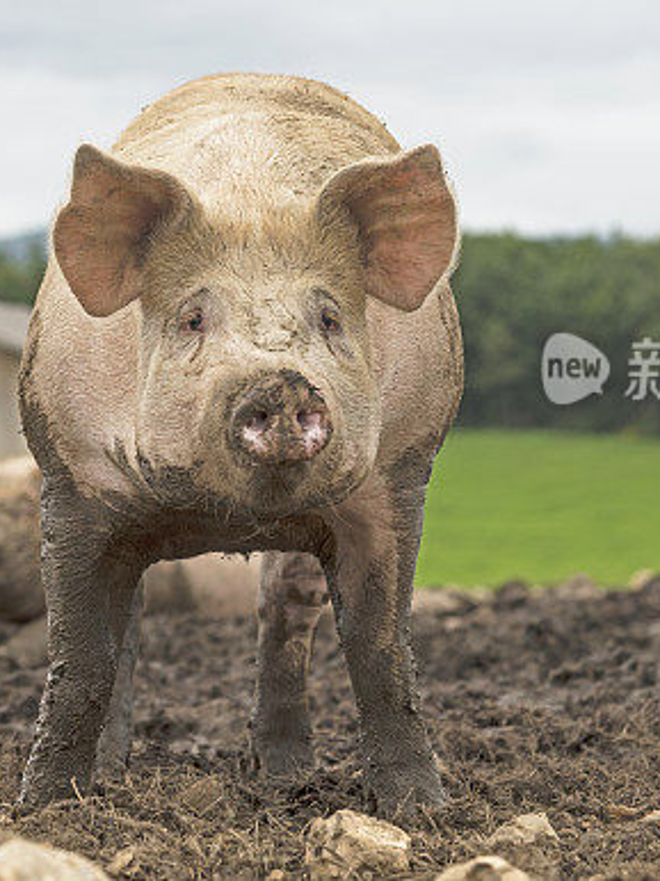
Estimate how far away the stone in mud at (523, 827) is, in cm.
446.5
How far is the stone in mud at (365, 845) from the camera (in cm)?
414.5
